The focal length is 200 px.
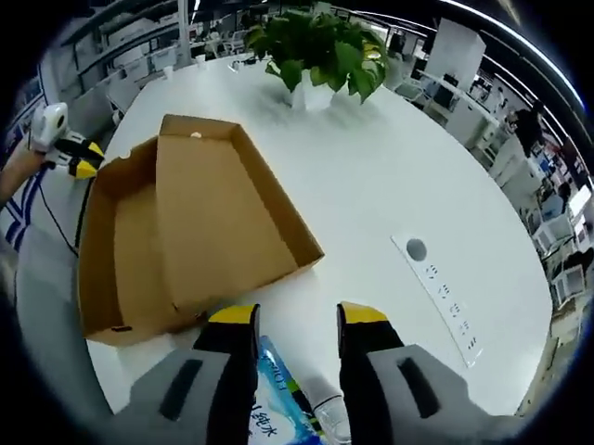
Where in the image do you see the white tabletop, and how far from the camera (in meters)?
(390,176), 0.356 meters

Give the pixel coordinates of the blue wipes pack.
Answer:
(278, 404)

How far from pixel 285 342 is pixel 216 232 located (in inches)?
5.90

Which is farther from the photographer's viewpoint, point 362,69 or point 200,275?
point 362,69

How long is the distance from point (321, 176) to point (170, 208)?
0.248 metres

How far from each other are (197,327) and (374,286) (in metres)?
0.236

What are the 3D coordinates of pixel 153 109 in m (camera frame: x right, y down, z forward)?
(-0.559, -0.424, 0.513)

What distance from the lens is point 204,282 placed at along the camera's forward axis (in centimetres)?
15.8

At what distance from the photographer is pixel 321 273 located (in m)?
0.246

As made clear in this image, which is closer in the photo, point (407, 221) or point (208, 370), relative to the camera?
point (208, 370)

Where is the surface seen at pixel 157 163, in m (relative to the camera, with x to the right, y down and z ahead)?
(-0.197, -0.078, 0.215)

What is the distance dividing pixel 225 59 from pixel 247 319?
4.950 ft

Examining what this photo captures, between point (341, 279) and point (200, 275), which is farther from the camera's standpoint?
point (341, 279)

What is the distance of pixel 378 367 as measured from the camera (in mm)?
47

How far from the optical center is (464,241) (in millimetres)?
284

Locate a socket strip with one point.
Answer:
(444, 292)

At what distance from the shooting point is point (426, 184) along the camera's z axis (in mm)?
357

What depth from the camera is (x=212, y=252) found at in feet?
0.602

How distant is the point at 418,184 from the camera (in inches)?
13.90

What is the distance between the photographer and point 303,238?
229 millimetres
